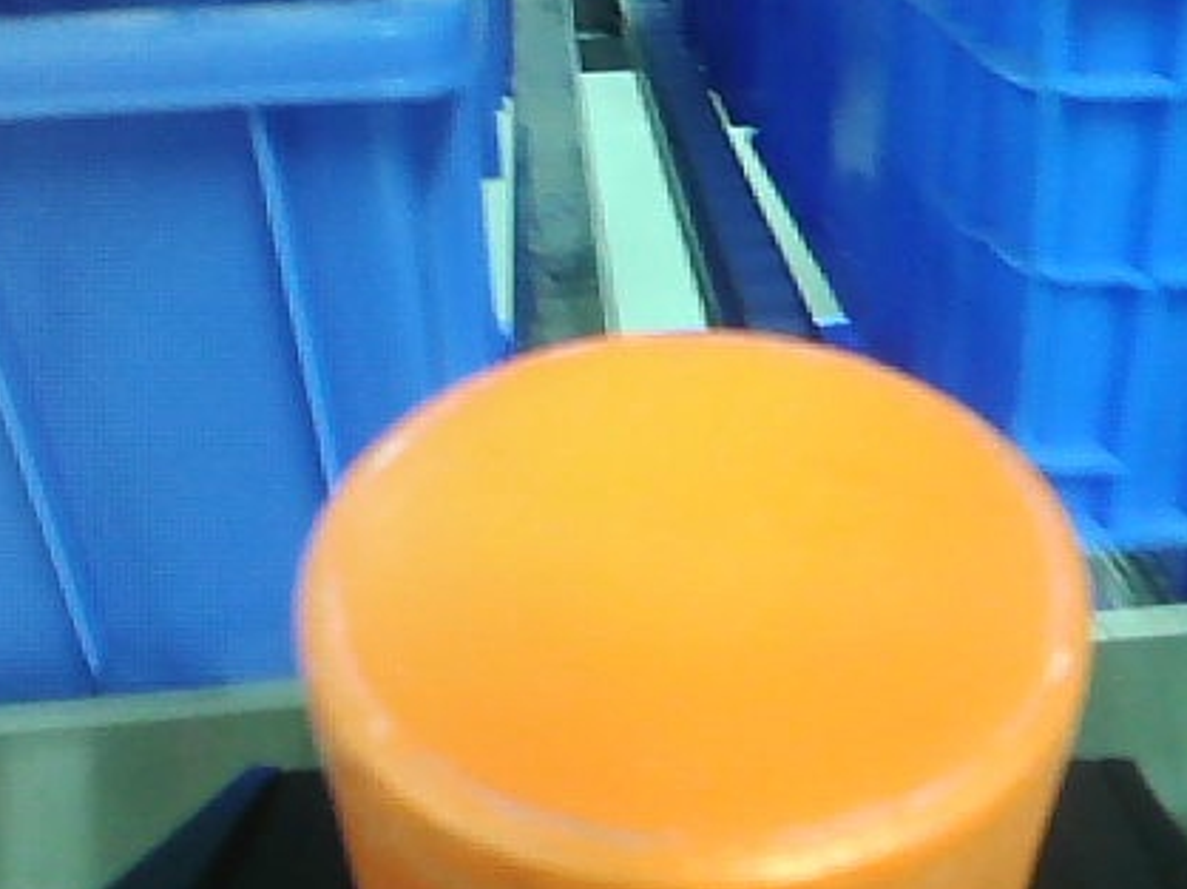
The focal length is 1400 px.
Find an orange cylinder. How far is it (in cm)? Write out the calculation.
Pixel: (691, 691)
Edges: (325, 765), (1066, 765)
Size in the image = 1066 − 325 = 741 px
Physical size ≈ 4.0 cm
Distance from the camera = focal length × physical size ÷ size in the image = 1400 × 4.0 ÷ 741 = 7.6 cm
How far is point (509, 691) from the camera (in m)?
0.07
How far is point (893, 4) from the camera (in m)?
0.44
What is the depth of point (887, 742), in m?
0.07
